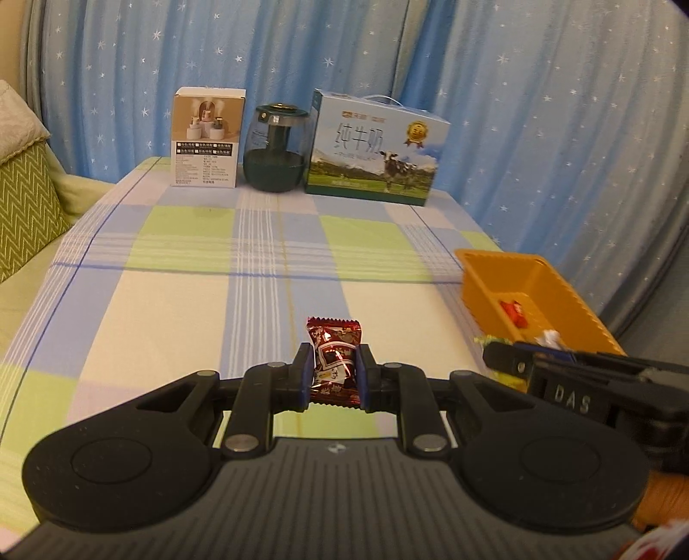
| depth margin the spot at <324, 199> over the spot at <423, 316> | 214 mm |
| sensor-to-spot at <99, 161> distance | 926 mm |
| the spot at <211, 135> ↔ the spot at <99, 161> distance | 806 mm |
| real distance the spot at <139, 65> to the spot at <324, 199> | 771 mm |
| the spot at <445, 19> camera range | 583 mm |
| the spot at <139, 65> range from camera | 701 mm |
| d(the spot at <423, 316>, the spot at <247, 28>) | 832 mm |
